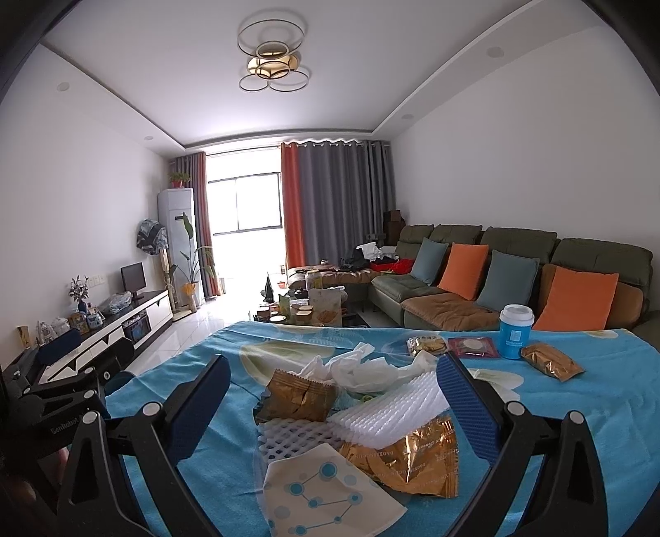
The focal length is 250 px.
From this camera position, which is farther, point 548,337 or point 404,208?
point 404,208

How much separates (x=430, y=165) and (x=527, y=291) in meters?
2.14

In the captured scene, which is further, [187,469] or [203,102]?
[203,102]

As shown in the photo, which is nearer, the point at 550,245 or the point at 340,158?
the point at 550,245

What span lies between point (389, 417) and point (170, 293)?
3308 millimetres

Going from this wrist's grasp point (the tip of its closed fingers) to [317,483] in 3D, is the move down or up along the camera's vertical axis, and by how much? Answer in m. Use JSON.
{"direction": "down", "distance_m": 0.085}

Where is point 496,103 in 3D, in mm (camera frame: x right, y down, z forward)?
(1385, -1557, 1393)

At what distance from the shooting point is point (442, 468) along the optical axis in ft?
0.49

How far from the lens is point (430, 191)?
9.090 ft

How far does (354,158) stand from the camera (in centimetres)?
355.5

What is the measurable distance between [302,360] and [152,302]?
255.5 centimetres

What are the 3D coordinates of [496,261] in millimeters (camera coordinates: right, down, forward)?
(1056, -166, 1401)

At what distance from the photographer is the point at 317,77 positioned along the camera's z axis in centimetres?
179.5

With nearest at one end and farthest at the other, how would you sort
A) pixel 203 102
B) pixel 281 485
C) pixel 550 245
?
pixel 281 485, pixel 550 245, pixel 203 102

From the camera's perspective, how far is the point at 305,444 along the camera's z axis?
0.582 ft

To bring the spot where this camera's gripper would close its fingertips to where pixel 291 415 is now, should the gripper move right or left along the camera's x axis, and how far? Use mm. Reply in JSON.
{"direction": "left", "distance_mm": 39}

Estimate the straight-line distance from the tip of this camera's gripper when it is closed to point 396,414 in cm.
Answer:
8.0

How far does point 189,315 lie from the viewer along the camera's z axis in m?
2.88

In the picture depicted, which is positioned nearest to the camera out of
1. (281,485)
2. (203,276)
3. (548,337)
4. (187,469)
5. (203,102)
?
(281,485)

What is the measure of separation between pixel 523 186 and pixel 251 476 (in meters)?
2.13

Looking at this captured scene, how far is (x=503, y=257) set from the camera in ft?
4.42

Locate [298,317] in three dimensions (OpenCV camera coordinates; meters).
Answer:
(-0.154, 0.139, 1.132)

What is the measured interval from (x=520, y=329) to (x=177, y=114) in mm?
3213

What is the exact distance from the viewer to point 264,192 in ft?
12.04

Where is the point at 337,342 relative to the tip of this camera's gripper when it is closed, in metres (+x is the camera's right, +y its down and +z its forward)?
(0.006, 0.058, 0.297)

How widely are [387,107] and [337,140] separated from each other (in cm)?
113.0

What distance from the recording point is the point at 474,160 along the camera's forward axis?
1.90 meters
